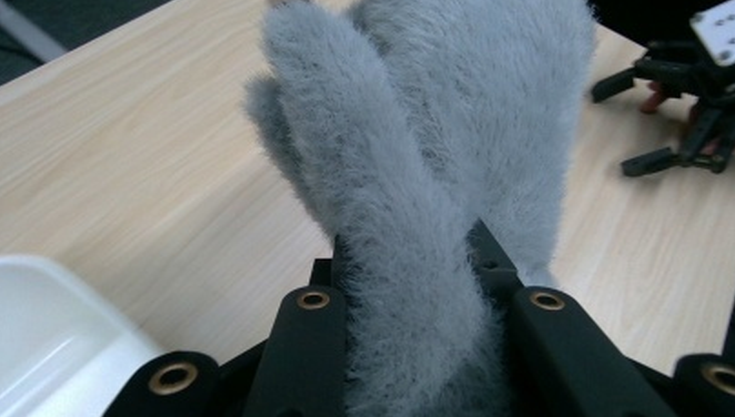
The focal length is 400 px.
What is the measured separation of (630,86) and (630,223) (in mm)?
150

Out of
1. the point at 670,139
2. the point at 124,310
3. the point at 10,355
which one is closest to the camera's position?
the point at 10,355

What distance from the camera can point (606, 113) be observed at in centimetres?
41.8

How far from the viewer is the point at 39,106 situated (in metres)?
0.337

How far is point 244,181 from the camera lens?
1.068ft

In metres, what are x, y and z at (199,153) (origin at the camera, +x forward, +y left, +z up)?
(0.333, 0.141, 0.046)

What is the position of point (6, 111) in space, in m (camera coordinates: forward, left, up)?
(0.331, 0.301, 0.080)

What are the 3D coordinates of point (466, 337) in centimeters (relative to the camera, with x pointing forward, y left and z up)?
(7.6, -1.9, -2.5)

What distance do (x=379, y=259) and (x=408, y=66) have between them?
0.051 metres

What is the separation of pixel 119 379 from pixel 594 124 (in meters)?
0.467

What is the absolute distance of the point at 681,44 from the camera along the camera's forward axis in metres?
0.366

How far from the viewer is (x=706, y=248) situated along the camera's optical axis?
0.348 meters

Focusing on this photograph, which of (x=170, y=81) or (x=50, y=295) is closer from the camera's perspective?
(x=50, y=295)

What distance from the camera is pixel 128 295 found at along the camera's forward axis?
0.888 feet

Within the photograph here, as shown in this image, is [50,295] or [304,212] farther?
[304,212]

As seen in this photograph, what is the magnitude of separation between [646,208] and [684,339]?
4.68 inches

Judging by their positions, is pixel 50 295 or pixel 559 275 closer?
pixel 50 295

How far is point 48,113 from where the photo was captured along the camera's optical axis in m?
0.335

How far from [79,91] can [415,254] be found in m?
0.393

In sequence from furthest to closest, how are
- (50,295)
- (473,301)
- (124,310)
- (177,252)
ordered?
(177,252)
(124,310)
(50,295)
(473,301)

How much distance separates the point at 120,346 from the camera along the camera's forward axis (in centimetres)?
25.5

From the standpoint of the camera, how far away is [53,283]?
7.31 inches

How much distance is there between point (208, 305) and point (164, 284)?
3.5 cm
